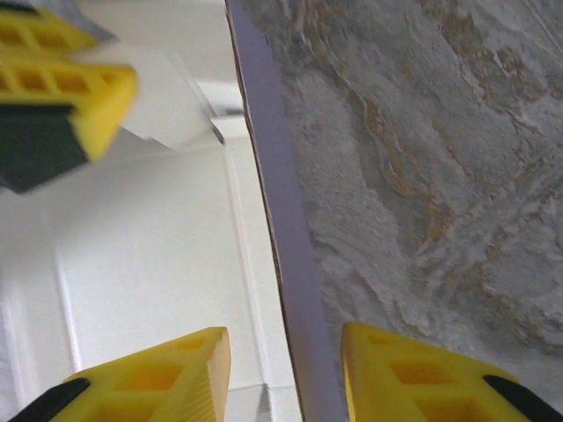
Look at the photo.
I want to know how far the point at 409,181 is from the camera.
10.5 in
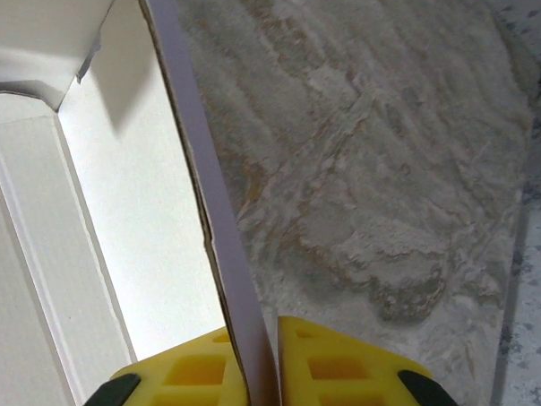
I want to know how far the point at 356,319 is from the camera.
12.6 in
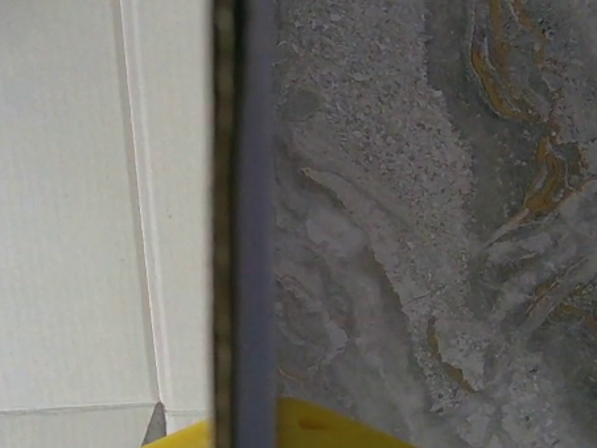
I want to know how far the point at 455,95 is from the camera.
7.8 in
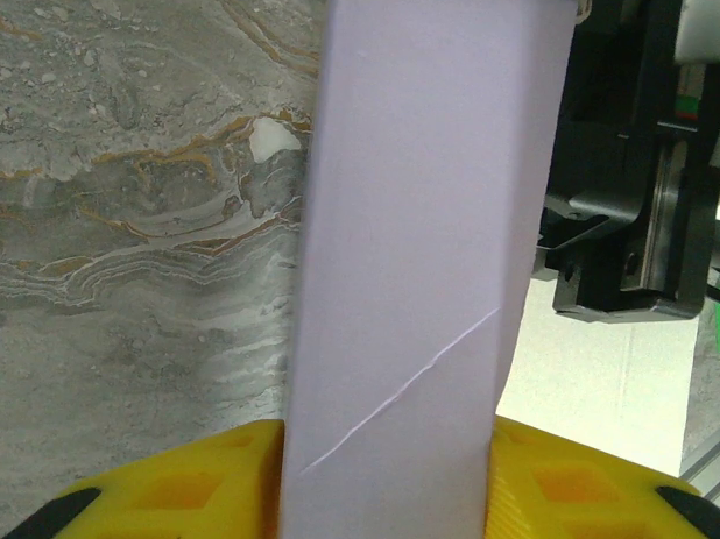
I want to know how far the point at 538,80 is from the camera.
3.0 in
